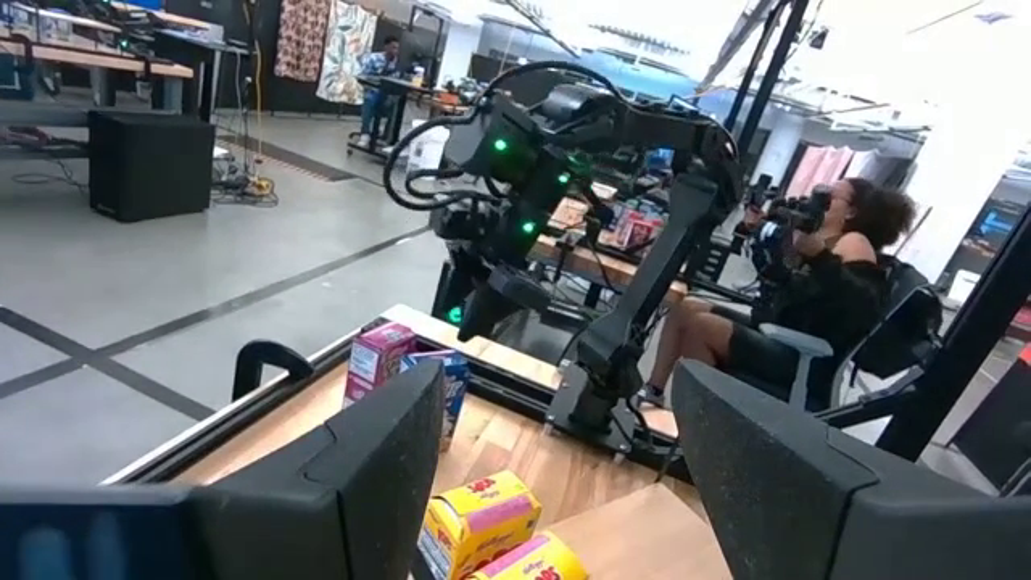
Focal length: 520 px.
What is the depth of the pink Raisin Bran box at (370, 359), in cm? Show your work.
True size ≈ 9.1 cm
Endpoints: (348, 375), (412, 331)
Size in the image = √((412 - 348)² + (375 - 331)²) = 78 px
Distance = focal length × true size / size in the image = 520 × 9.1 / 78 = 60.7 cm
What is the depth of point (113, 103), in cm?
339.4
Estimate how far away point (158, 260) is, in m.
2.766
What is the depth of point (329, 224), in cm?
400.8
